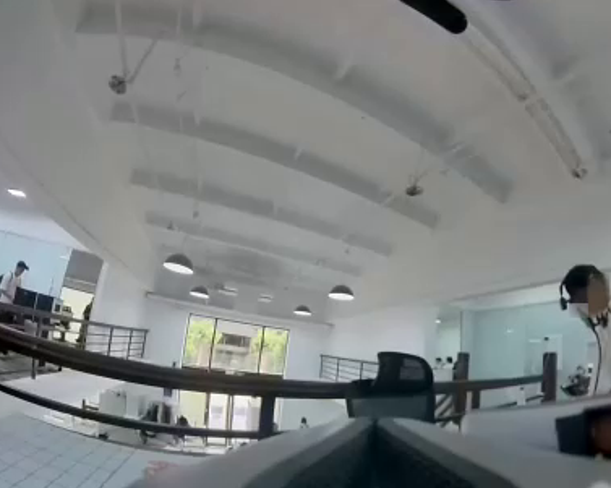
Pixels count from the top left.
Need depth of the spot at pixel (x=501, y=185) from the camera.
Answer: Approx. 2.84 meters
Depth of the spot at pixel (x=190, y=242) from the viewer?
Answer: Approx. 5.71 meters
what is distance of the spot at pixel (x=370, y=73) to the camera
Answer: Approx. 2.22 meters
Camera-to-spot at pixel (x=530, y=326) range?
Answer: Approx. 3.31 meters
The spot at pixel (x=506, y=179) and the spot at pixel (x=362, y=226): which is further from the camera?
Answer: The spot at pixel (x=362, y=226)
